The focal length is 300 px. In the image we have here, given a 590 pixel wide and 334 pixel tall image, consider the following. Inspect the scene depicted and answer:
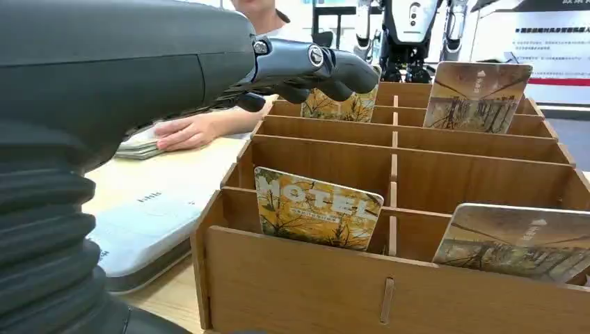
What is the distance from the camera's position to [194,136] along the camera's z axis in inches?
20.06

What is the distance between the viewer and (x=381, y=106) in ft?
0.735

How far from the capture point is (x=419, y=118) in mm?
217

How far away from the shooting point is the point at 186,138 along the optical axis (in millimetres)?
499

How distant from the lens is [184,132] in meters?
0.499

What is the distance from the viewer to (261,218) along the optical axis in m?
0.144
